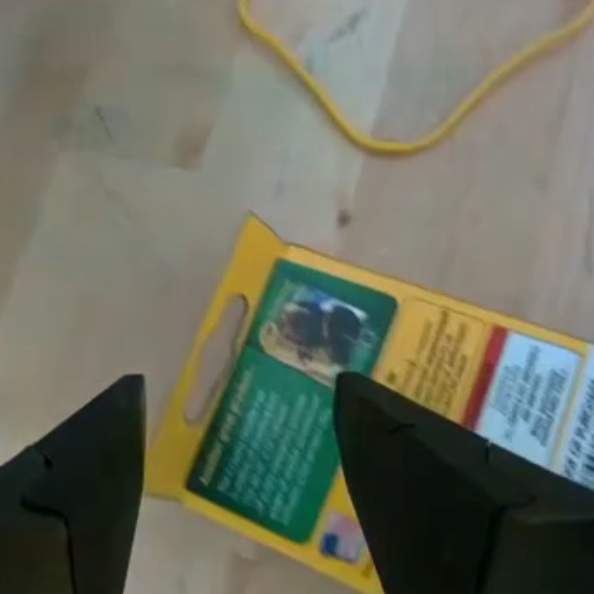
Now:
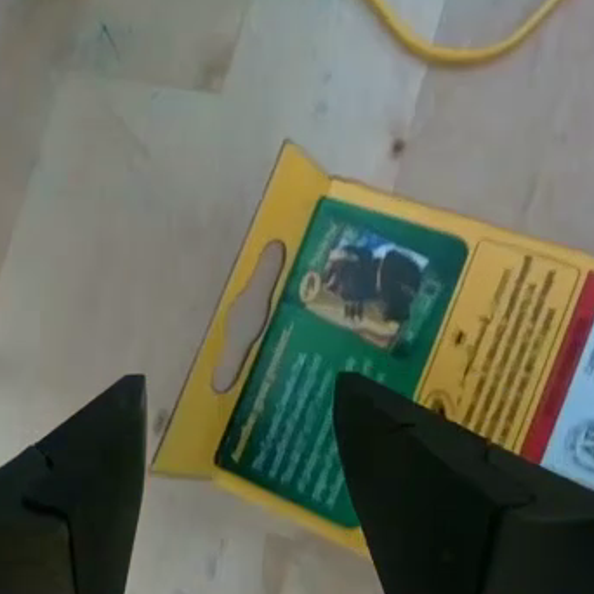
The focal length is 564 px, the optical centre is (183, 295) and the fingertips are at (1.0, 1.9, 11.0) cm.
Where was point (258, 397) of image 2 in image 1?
[223, 428]
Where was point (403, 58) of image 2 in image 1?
[346, 147]
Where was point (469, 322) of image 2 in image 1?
[399, 365]
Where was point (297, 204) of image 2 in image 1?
[258, 264]
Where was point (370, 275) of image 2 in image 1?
[318, 325]
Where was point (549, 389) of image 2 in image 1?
[466, 421]
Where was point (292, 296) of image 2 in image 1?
[254, 341]
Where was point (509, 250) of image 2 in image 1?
[429, 307]
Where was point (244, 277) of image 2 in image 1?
[213, 323]
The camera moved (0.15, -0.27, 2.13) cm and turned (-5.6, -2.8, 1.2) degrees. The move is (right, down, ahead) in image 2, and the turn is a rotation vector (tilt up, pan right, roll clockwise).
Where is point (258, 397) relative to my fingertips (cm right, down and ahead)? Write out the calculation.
Match in image 1: (223, 428)
Lens distortion: small
Corrected for the turn = (223, 428) rotated by (5.6, 2.8, -1.2) degrees = (252, 370)
Shift in y = 370 − 397 = -27 px
Pixels from centre = 370 − 295 = 75 px
Depth = (focal length × move down − pixels from centre × move ahead) ÷ shift = (564 × (-0.27) − 75 × 2.13) ÷ (-27) = (-152.28 − 159.75) ÷ (-27) = -312.03 ÷ (-27) = 11.6 cm
Right of the camera = (x − centre x) × depth ÷ focal length = (258 − 183) × 11.6 ÷ 564 = 1.5 cm
Down from the camera = (y − centre y) × depth ÷ focal length = (397 − 295) × 11.6 ÷ 564 = 2.1 cm
Offset = (right, down, depth) − fingertips = (1.5, 2.1, 11.6) − (1.0, 1.9, 11.0) = (0.5, 0.2, 0.6) cm
Between the fingers? maybe
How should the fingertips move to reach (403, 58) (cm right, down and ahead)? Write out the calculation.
Match in image 1: (346, 147)
Lens distortion: small
Corrected for the turn = (346, 147) rotated by (5.6, 2.8, -1.2) degrees = (378, 80)
Shift in x = 378 − 403 = -25 px
Pixels from centre = 378 − 183 = 195 px
Depth = (focal length × move right − pixels from centre × move ahead) ÷ shift = (564 × 0.15 − 195 × 2.13) ÷ (-25) = (84.6 − 415.35) ÷ (-25) = -330.75 ÷ (-25) = 13.2 cm
Right of the camera = (x − centre x) × depth ÷ focal length = (403 − 183) × 13.2 ÷ 564 = 5.1 cm
Down from the camera = (y − centre y) × depth ÷ focal length = (58 − 295) × 13.2 ÷ 564 = -5.5 cm
Offset = (right, down, depth) − fingertips = (5.1, -5.5, 13.2) − (1.0, 1.9, 11.0) = (4.1, -7.4, 2.2) cm
Between the fingers? no
